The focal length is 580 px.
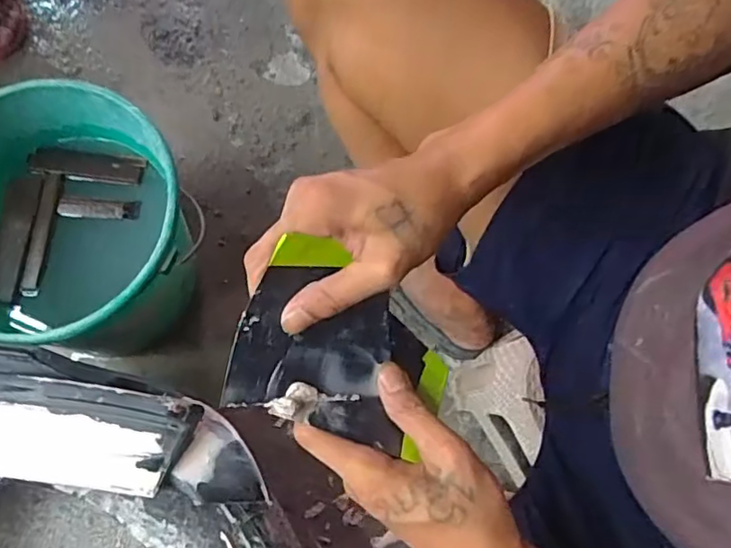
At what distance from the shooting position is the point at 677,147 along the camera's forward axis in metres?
0.48

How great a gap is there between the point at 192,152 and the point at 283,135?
0.453ft

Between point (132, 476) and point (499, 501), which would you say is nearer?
point (499, 501)

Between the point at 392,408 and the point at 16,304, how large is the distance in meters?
0.47

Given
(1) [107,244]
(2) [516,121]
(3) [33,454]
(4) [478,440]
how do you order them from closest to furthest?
1. (2) [516,121]
2. (3) [33,454]
3. (1) [107,244]
4. (4) [478,440]

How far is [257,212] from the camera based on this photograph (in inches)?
32.03

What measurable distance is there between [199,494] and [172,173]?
30.1 cm

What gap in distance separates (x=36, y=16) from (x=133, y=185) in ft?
1.55

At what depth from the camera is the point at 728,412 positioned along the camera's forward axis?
33.0 centimetres

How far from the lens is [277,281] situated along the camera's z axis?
0.31 m

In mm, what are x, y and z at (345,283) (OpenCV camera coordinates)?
(-12, 5, 311)

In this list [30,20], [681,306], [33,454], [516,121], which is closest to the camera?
[516,121]

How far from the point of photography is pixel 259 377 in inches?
12.45

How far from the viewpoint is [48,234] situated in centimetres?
61.3

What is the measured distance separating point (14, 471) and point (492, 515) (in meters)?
0.40

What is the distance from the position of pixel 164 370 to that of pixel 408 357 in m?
0.44

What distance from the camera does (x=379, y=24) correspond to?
0.40m

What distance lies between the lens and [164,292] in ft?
2.15

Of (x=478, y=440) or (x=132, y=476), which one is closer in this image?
(x=132, y=476)

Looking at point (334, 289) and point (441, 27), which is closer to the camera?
point (334, 289)

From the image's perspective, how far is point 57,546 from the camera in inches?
25.90

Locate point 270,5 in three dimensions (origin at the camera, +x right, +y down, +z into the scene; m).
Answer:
(-0.159, -0.440, 0.938)

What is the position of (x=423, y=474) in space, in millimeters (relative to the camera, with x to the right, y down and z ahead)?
(30, 111, 328)
